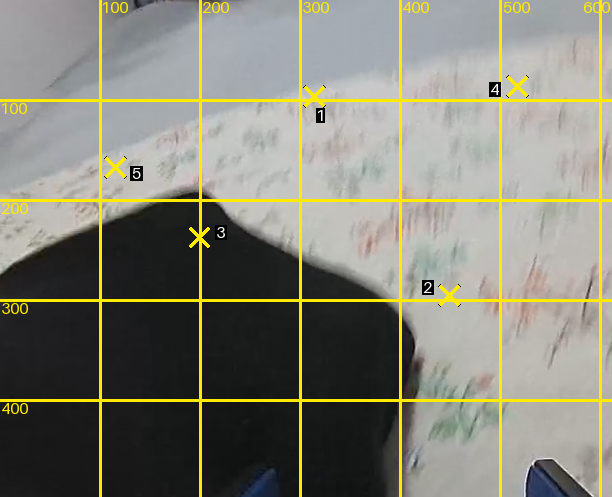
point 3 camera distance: 0.271 m
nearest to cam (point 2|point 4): point 2
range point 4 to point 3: 0.277 m
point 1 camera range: 0.558 m
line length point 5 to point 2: 0.431 m
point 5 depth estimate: 0.609 m
